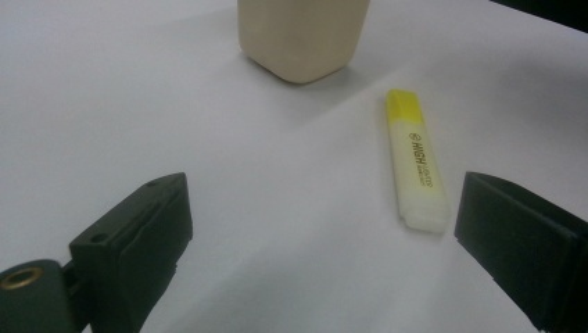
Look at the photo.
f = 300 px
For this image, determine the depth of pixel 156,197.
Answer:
3.0 in.
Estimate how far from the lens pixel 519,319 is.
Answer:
5.3 in.
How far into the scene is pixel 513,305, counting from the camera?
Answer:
5.4 in.
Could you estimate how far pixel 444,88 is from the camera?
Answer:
10.6 in.
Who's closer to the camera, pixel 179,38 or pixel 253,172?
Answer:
Pixel 253,172.
